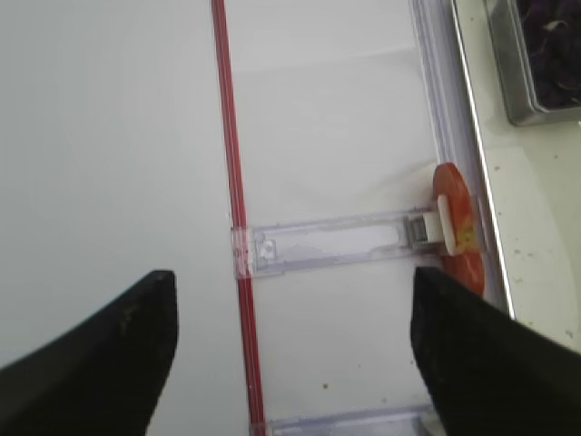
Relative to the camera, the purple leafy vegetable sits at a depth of 0.332 m.
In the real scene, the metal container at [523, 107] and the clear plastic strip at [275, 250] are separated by 0.210 m, point to point.
